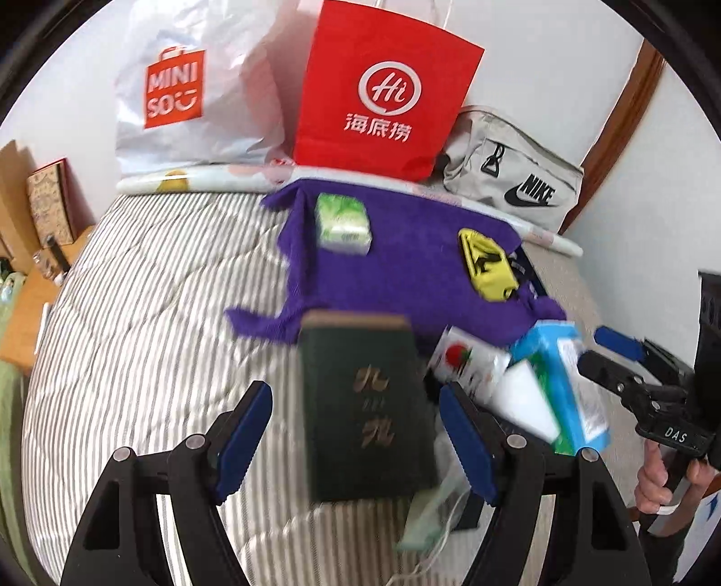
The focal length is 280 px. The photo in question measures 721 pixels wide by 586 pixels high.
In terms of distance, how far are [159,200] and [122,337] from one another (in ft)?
0.670

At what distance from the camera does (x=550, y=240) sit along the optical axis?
45.7cm

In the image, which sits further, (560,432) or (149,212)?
(149,212)

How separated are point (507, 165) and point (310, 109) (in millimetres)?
329

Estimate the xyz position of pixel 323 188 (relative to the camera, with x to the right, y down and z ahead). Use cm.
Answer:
(-4.4, -12.7, 31.9)

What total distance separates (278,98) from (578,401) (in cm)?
51.7

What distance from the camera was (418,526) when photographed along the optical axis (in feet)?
0.408

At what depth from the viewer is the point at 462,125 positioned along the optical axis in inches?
15.47

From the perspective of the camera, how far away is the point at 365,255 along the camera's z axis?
11.99 inches

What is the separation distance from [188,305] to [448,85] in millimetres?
425

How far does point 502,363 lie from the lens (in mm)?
202

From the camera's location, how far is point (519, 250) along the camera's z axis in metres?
0.380

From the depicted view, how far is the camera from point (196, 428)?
0.535 feet

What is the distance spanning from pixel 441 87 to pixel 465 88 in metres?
0.038

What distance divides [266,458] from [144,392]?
115 millimetres

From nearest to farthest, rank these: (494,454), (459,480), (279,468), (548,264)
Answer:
(494,454), (459,480), (279,468), (548,264)

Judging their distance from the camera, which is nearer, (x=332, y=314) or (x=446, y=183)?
(x=332, y=314)

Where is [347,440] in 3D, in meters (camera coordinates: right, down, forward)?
(-0.007, 0.079, 0.134)

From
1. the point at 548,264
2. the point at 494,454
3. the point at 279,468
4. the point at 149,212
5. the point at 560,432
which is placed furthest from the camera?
the point at 548,264

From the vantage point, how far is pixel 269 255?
0.281 m

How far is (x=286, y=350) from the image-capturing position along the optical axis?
22.4cm

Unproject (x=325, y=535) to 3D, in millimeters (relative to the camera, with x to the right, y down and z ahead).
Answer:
(-24, 171, 140)

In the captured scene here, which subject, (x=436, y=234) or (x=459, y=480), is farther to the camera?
(x=436, y=234)
